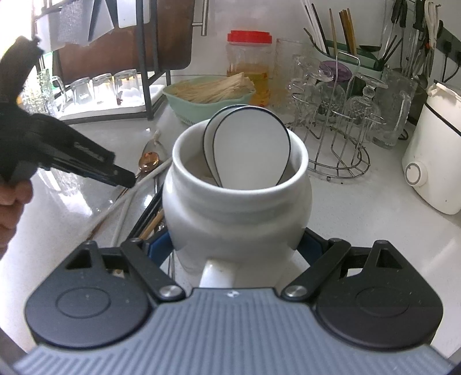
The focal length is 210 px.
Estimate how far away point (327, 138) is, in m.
0.35
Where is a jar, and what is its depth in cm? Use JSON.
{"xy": [248, 48], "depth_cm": 35.8}
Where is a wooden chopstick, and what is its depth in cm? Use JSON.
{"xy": [333, 31], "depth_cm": 34.0}
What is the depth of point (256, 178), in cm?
10.3
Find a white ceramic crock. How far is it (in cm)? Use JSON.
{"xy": [250, 232], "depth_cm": 7.8}
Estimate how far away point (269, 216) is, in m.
0.08
